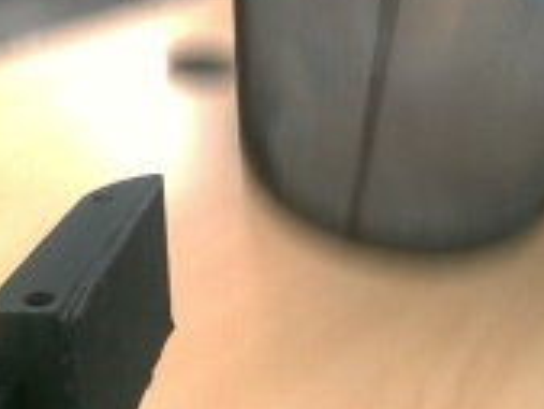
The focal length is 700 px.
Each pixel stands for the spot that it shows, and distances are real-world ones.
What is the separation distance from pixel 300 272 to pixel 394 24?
0.442 ft

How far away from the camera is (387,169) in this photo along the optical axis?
310mm

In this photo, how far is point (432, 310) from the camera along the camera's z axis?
1.084 feet

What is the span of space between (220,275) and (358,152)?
3.52 inches

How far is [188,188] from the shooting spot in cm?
38.2

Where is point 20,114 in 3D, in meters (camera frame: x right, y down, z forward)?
(-0.147, -0.053, 0.419)

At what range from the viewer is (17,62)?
1.502 feet

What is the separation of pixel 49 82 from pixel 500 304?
30.0cm

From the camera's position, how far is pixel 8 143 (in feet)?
1.307

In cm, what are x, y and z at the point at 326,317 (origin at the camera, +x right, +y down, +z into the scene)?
(2.6, 5.2, 32.4)

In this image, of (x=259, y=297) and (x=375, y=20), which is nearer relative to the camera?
(x=375, y=20)

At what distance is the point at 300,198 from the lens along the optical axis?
35.2 cm

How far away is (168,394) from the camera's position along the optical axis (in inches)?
11.45

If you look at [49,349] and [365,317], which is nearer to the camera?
[49,349]

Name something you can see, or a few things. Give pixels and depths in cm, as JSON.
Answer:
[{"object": "bin", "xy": [413, 72], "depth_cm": 27.2}]

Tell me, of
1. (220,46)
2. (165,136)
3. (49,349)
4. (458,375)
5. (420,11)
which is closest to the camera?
(49,349)

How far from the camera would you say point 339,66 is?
287 millimetres

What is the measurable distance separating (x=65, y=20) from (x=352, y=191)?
1484mm
